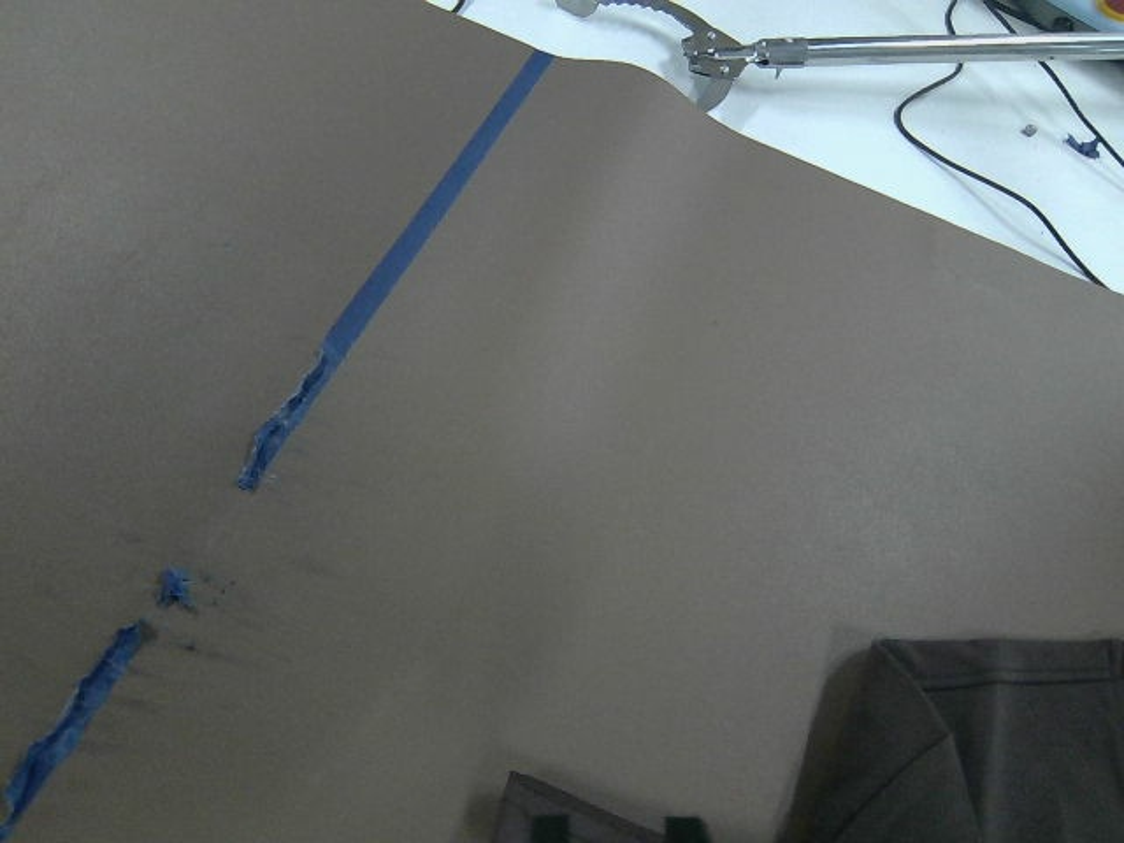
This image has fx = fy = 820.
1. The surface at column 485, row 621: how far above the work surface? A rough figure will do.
0 cm.
